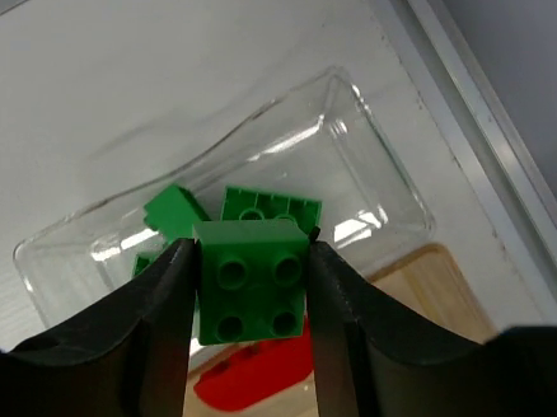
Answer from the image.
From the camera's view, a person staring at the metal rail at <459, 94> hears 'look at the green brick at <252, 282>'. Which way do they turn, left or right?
Left.
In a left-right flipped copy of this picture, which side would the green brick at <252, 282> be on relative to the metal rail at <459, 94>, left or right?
Right.
